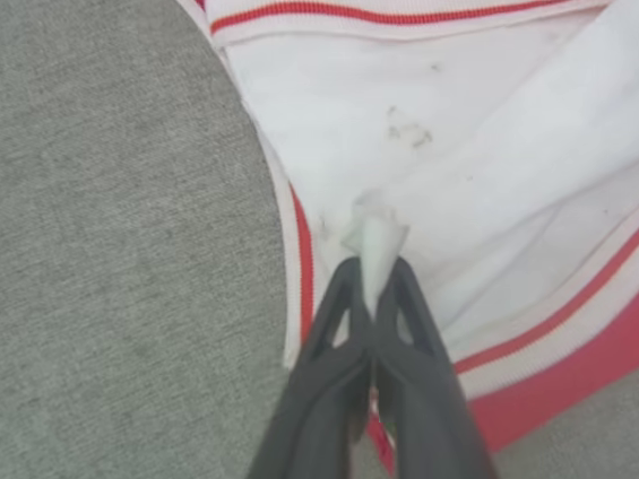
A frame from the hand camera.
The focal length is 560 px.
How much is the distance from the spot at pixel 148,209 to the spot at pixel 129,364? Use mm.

45 mm

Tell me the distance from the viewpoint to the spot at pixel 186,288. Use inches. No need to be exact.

7 in

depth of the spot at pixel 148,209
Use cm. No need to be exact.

17 cm

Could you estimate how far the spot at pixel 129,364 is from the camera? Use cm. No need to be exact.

17 cm

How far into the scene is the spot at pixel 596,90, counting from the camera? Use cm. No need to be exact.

14 cm

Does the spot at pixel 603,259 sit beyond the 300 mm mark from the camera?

no

